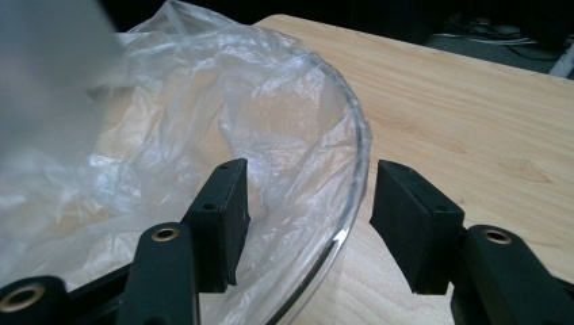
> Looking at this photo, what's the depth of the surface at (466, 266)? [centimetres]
6
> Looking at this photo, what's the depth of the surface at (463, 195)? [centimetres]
25
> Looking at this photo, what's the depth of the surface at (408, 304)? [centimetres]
20
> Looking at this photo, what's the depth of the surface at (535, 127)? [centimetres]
30
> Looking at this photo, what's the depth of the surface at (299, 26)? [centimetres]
54
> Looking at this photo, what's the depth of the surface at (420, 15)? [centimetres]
147
